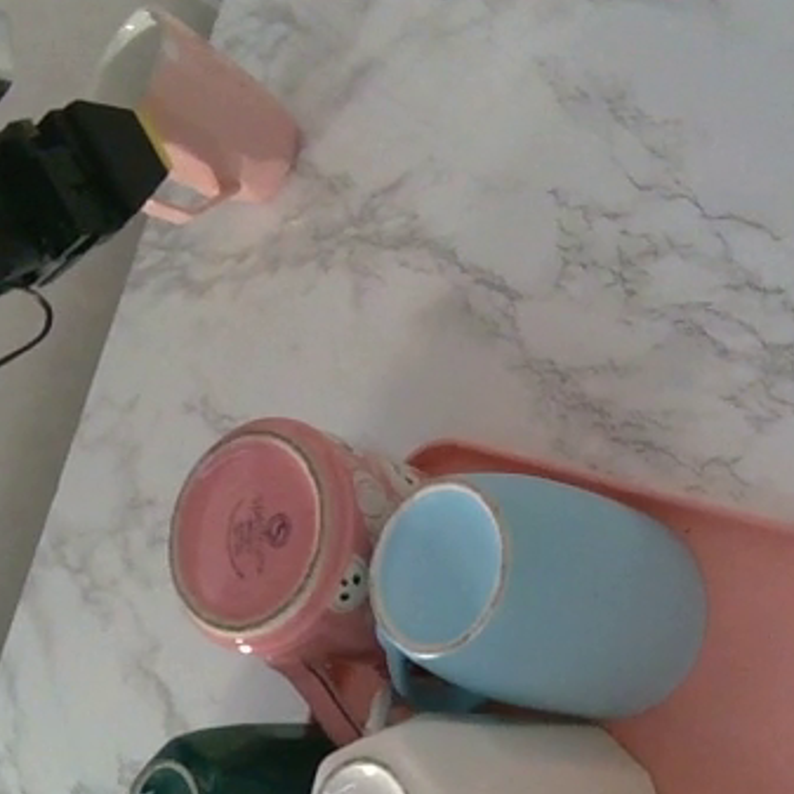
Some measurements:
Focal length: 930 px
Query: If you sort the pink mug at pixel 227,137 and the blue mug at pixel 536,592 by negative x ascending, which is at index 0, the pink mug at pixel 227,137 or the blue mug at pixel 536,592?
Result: The blue mug.
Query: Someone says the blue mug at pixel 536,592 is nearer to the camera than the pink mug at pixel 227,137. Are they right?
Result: Yes.
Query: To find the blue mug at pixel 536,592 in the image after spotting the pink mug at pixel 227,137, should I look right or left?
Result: Right.
